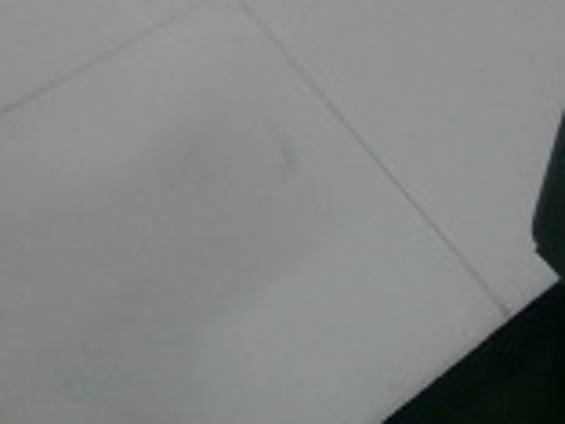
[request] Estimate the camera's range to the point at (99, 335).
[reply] That's 16.9 cm.
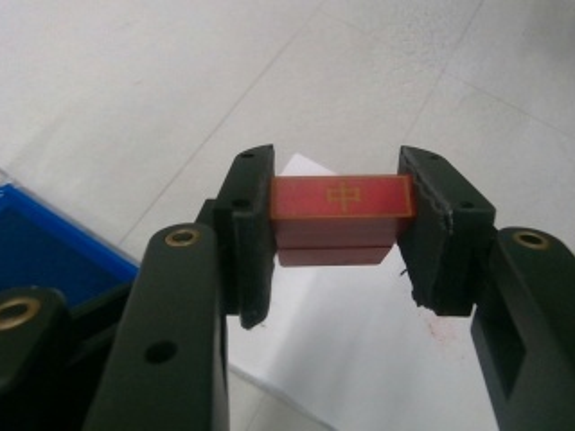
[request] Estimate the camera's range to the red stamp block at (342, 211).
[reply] That's 9.5 cm.
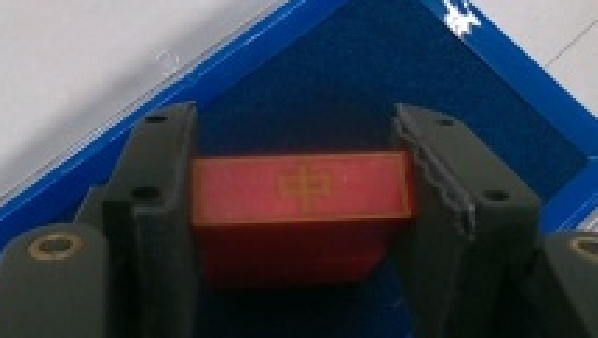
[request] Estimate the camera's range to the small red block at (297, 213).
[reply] That's 9.5 cm.
